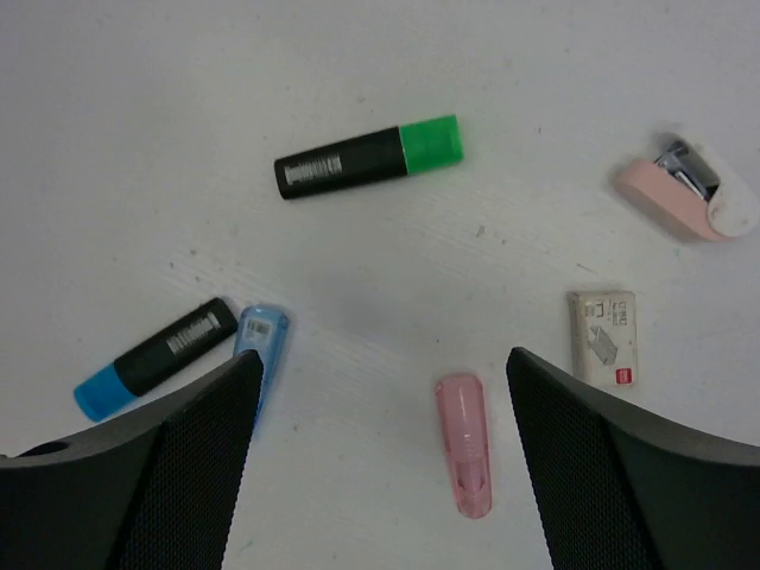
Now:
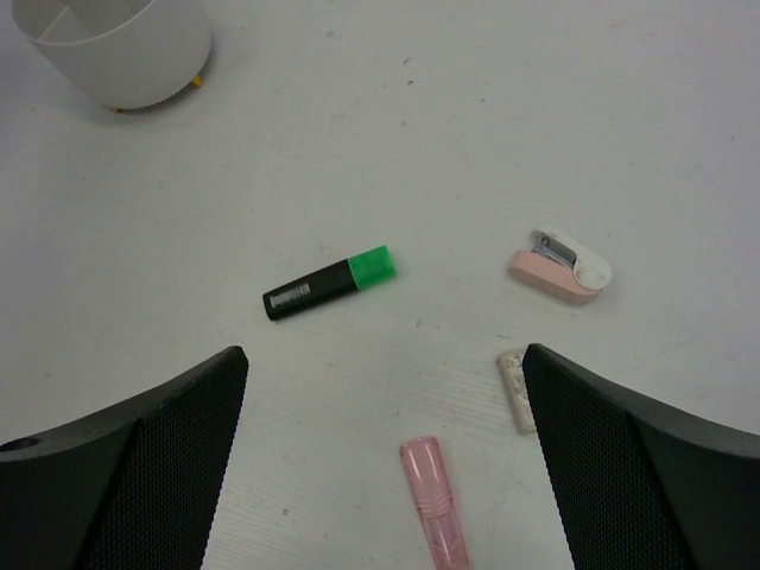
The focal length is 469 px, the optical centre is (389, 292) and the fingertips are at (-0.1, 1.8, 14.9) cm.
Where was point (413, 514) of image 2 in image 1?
[440, 449]
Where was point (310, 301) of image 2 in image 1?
[340, 180]
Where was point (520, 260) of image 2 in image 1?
[637, 175]
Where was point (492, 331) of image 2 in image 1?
[572, 258]
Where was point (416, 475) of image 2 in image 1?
[449, 416]
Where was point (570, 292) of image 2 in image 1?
[692, 232]
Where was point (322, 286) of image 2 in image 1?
[359, 163]
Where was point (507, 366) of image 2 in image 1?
[586, 313]
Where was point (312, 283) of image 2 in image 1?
[346, 157]
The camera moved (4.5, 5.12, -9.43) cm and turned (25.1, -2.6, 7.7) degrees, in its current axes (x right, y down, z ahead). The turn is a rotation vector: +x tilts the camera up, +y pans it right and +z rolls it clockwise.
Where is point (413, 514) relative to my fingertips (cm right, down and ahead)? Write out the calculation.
Match in image 1: (440, 449)
Lens distortion: small
Without the rotation = (440, 449) rotated by (-25.1, 2.6, -7.7) degrees = (525, 727)
Parallax in y = 727 - 514 = 213 px
Pixels from centre = 727 - 292 = 435 px
Depth = (focal length * move down - pixels from centre * move ahead) / parallax = (469 * 5.12 - 435 * (-9.43)) / 213 = (2401.28 - (-4102.05)) / 213 = 6503.33 / 213 = 30.5 cm
Right of the camera ≈ 1.6 cm
Down from the camera ≈ 14.6 cm
From the fingertips = (right, down, depth) - fingertips = (1.6, 14.6, 30.5) - (-0.1, 1.8, 14.9) = (1.7, 12.8, 15.6) cm
Between the fingers? no
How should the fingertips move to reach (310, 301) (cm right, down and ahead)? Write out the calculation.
Match in image 1: (340, 180)
Lens distortion: small
Without the rotation = (340, 180) rotated by (-25.1, 2.6, -7.7) degrees = (361, 394)
Parallax in y = 394 - 301 = 93 px
Pixels from centre = 394 - 292 = 102 px
Depth = (focal length * move down - pixels from centre * move ahead) / parallax = (469 * 5.12 - 102 * (-9.43)) / 93 = (2401.28 - (-961.86)) / 93 = 3363.14 / 93 = 36.2 cm
Right of the camera = (x - centre x) * depth / focal length = (310 - 389) * 36.2 / 469 = -6.1 cm
Down from the camera = (y - centre y) * depth / focal length = (301 - 292) * 36.2 / 469 = 0.7 cm
From the fingertips = (right, down, depth) - fingertips = (-6.1, 0.7, 36.2) - (-0.1, 1.8, 14.9) = (-6.0, -1.1, 21.3) cm
Between the fingers? no
